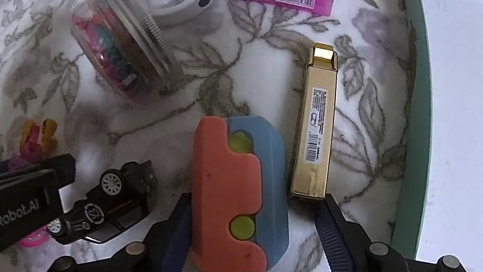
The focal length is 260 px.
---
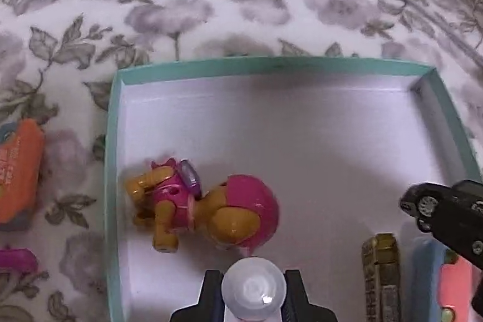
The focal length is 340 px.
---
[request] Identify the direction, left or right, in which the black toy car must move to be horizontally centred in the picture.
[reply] Left.
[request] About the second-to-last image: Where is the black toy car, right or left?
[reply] Left.
